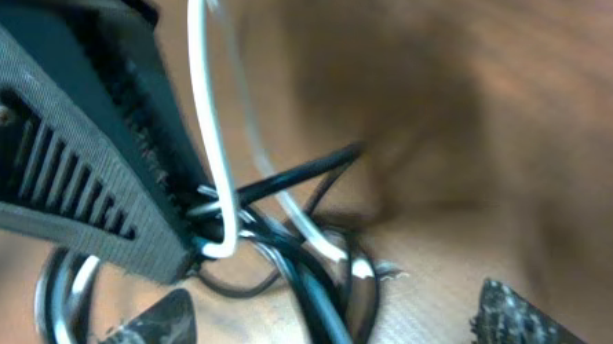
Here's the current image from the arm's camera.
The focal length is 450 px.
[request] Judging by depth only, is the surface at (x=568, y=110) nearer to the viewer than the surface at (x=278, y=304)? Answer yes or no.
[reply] yes
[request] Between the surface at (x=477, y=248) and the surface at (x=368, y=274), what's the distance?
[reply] 54 mm
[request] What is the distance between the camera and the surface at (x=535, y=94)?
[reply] 208 mm
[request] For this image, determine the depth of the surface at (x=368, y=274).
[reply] 221 mm
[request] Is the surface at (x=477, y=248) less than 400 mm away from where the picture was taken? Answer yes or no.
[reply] yes
